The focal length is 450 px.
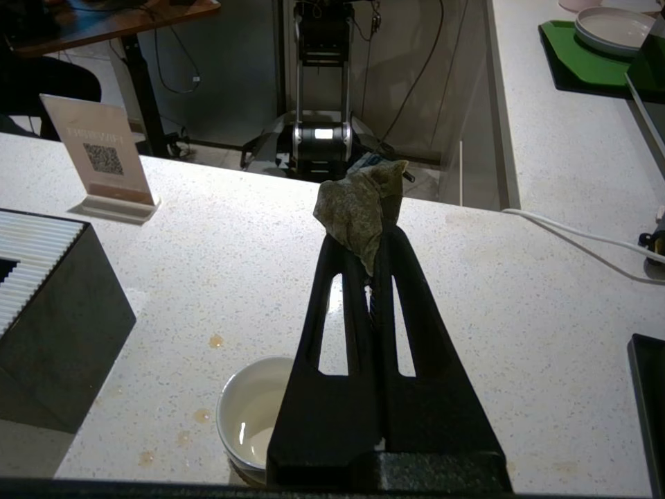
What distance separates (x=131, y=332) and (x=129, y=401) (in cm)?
8.1

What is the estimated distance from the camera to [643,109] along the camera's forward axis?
0.717 meters

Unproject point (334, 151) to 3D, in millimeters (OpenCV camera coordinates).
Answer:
(6, -304, 1390)

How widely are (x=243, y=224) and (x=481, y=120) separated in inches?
28.22

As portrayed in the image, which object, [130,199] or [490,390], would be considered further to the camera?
[130,199]

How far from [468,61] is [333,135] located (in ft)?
1.585

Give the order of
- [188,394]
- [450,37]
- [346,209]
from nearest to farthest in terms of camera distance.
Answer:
[346,209] < [188,394] < [450,37]

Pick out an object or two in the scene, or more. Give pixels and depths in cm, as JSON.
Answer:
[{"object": "damp greyish tea bag", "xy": [361, 208], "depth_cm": 12.9}]

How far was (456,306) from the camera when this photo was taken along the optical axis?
51.1 cm

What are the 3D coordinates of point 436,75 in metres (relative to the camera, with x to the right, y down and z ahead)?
(0.345, -0.583, 1.497)

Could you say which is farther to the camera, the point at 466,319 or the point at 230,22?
the point at 230,22

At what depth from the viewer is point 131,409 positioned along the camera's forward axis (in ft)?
1.400

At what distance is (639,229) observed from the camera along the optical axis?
589 mm

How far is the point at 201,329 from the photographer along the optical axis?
487mm

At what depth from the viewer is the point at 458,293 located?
0.523m

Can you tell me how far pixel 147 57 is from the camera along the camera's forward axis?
1497mm

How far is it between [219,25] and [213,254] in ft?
3.769

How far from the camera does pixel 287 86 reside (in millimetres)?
1572
